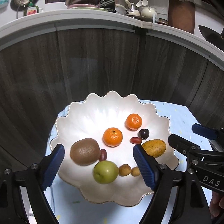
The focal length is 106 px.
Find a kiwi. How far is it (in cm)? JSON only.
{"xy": [85, 151], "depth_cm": 19.4}
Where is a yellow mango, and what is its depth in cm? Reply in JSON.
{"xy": [154, 147], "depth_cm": 20.7}
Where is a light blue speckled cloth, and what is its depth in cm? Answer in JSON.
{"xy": [184, 117], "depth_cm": 33.3}
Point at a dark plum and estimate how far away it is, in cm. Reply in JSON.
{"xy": [144, 134], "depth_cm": 25.9}
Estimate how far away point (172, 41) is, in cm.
30.3
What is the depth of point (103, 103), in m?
0.306
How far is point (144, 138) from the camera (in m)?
0.260
